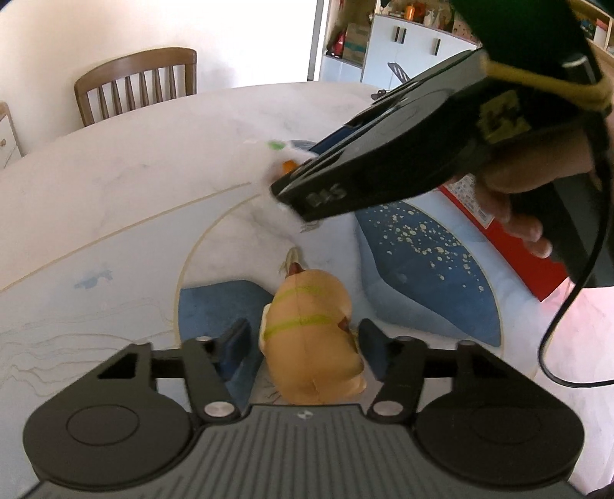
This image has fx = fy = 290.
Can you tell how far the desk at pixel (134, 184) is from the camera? 23.2 centimeters.
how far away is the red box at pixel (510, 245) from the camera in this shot 22.7 centimeters or so.
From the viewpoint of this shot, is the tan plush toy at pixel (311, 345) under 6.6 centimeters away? No.
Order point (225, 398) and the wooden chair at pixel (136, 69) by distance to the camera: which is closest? Point (225, 398), I think.
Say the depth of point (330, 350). The depth is 11.2 centimeters.
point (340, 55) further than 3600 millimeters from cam No.
